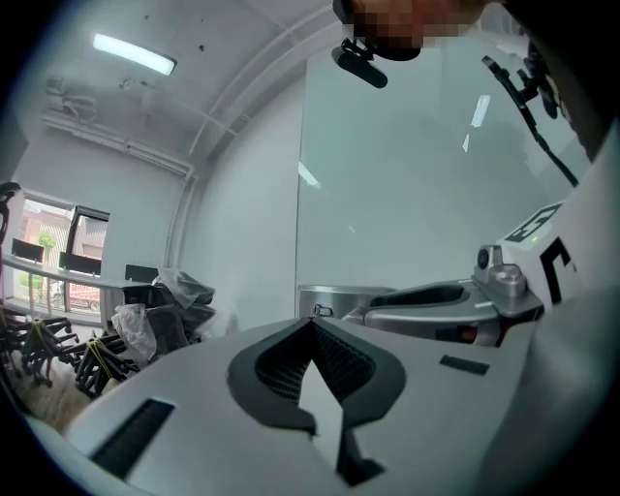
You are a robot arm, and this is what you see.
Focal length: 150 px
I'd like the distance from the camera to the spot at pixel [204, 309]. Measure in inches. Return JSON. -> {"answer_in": 38.4}
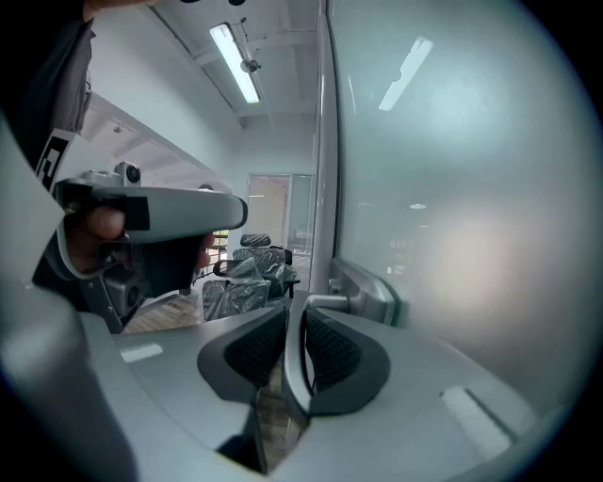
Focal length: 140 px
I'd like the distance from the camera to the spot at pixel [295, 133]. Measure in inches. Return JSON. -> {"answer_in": 123.8}
